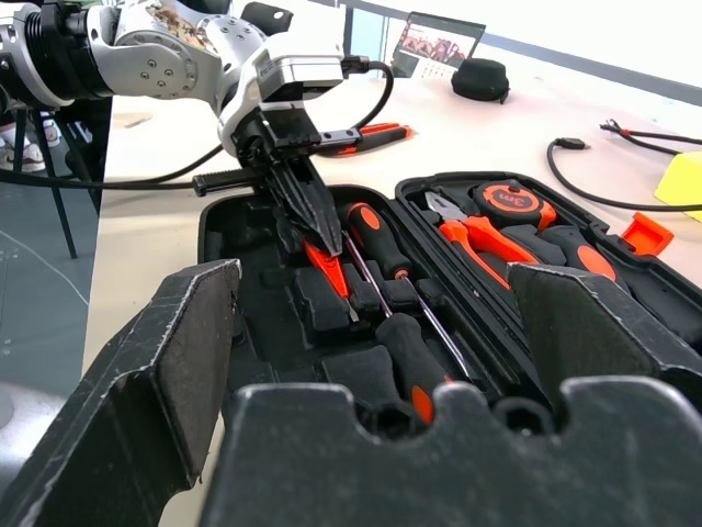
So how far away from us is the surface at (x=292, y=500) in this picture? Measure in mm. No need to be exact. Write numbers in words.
thirty-nine millimetres
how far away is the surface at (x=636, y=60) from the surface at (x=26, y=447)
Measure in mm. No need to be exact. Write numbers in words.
one thousand forty millimetres
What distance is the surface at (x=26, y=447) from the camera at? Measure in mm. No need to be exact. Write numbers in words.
three hundred twenty-one millimetres
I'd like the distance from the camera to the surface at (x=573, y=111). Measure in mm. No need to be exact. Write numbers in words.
six hundred ninety millimetres
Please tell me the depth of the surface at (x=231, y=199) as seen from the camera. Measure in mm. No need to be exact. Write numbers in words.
three hundred eight millimetres
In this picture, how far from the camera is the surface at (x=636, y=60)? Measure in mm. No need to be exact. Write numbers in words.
seven hundred ninety-seven millimetres
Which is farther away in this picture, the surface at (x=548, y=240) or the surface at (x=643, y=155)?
the surface at (x=643, y=155)
